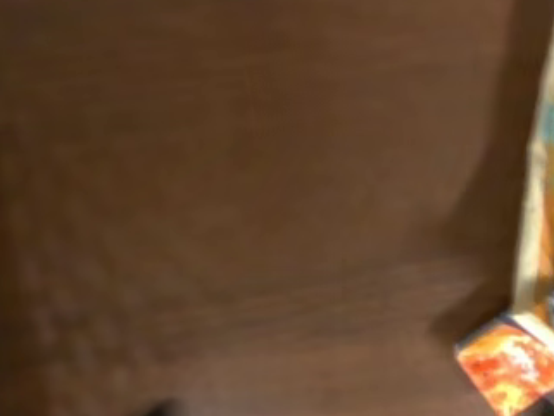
hey which is further back, the point at (501, 308) or the point at (537, 282)
the point at (501, 308)

What's the straight distance from the point at (130, 358) over to the point at (111, 145)? Roughly is fine.
15 centimetres

How far does the camera sit from the point at (130, 358)? Roughly is fine.
41 centimetres

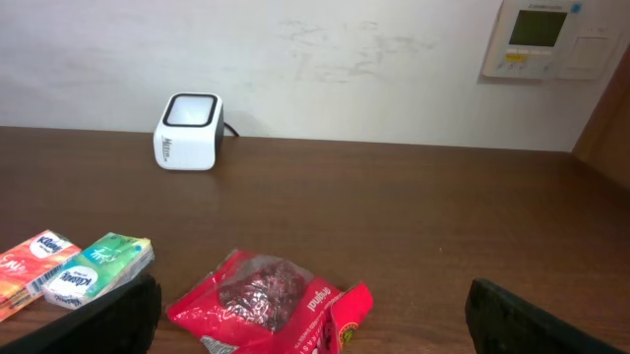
hey which is further back, the point at (115, 17) or the point at (210, 289)
the point at (115, 17)

What's the straight distance from the point at (464, 29) over to the point at (206, 297)? Roughly is fine.
55 centimetres

How far does the camera sit from the point at (448, 333)? Roughly is fine.
27 centimetres

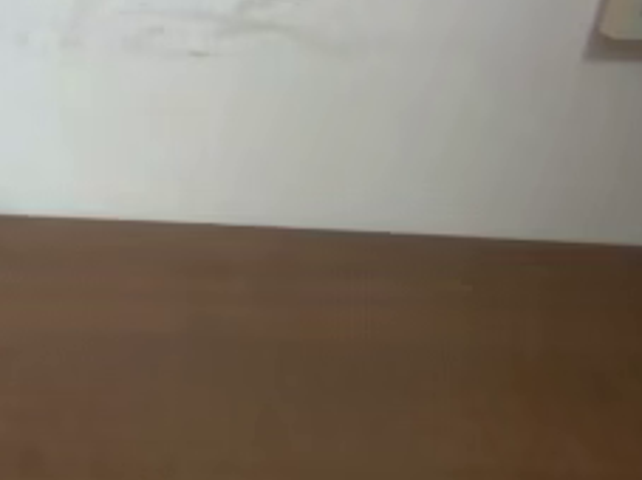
hey which is further back, the point at (340, 278) or the point at (403, 467)
the point at (340, 278)

What's the straight distance from the point at (340, 278) over to the point at (207, 4)? Roughly is fine.
19 centimetres

How far does the camera sit from the point at (544, 105)? Roughly is fine.
65 centimetres

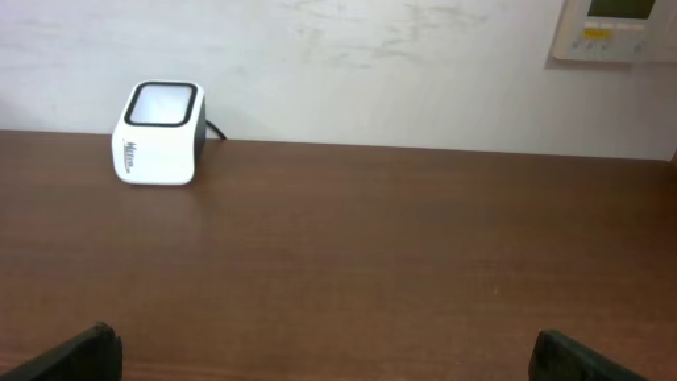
hey which is further back, the point at (32, 17) or the point at (439, 240)
the point at (32, 17)

What's the straight distance from the point at (439, 240) over to the point at (538, 4)? Roughly is fine.
34 centimetres

How far does the camera sit from the point at (73, 131)? Roughly is fine.
61 centimetres

